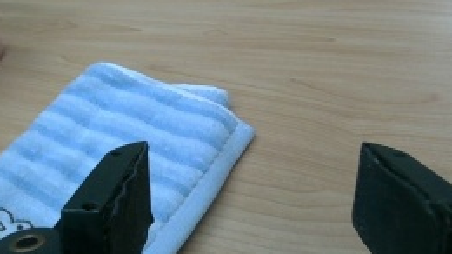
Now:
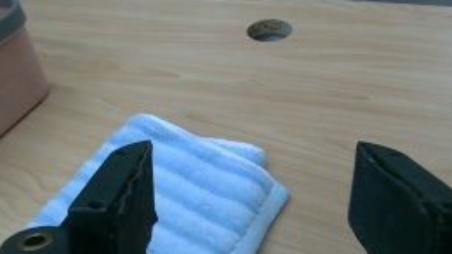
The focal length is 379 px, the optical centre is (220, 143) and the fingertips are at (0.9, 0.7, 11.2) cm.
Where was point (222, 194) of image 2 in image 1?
[184, 134]
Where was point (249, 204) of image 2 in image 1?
[212, 141]
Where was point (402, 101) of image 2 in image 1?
[368, 41]
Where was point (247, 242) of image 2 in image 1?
[210, 179]
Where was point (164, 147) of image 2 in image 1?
[123, 93]
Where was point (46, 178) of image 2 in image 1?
[0, 136]
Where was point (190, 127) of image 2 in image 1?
[150, 73]
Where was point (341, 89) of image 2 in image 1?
[307, 33]
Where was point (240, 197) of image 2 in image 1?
[203, 135]
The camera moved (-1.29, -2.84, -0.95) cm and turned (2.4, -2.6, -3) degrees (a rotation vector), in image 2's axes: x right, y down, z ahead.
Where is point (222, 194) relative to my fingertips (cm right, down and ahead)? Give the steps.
Same point in image 1: (184, 134)
Lens distortion: small
Corrected for the turn = (184, 134) rotated by (-2.4, 2.6, 3) degrees = (201, 148)
Parallax in y = 148 − 194 = -46 px
Pixels from centre = 148 − 143 = 5 px
Depth = (focal length × move down − pixels from centre × move ahead) ÷ parallax = (379 × (-2.84) − 5 × (-0.95)) ÷ (-46) = (-1076.36 − (-4.75)) ÷ (-46) = -1071.61 ÷ (-46) = 23.3 cm
Right of the camera = (x − centre x) × depth ÷ focal length = (222 − 220) × 23.3 ÷ 379 = 0.1 cm
Down from the camera = (y − centre y) × depth ÷ focal length = (194 − 143) × 23.3 ÷ 379 = 3.1 cm
Offset = (right, down, depth) − fingertips = (0.1, 3.1, 23.3) − (0.9, 0.7, 11.2) = (-0.8, 2.4, 12.1) cm
Would closing now pinch that exact spot? no
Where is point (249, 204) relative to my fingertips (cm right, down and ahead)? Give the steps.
Same point in image 1: (212, 141)
Lens distortion: small
Corrected for the turn = (212, 141) rotated by (-2.4, 2.6, 3) degrees = (229, 157)
Parallax in y = 157 − 204 = -47 px
Pixels from centre = 157 − 143 = 14 px
Depth = (focal length × move down − pixels from centre × move ahead) ÷ parallax = (379 × (-2.84) − 14 × (-0.95)) ÷ (-47) = (-1076.36 − (-13.3)) ÷ (-47) = -1063.06 ÷ (-47) = 22.6 cm
Right of the camera = (x − centre x) × depth ÷ focal length = (249 − 220) × 22.6 ÷ 379 = 1.7 cm
Down from the camera = (y − centre y) × depth ÷ focal length = (204 − 143) × 22.6 ÷ 379 = 3.6 cm
Offset = (right, down, depth) − fingertips = (1.7, 3.6, 22.6) − (0.9, 0.7, 11.2) = (0.8, 2.9, 11.4) cm
Would closing now pinch that exact spot? no
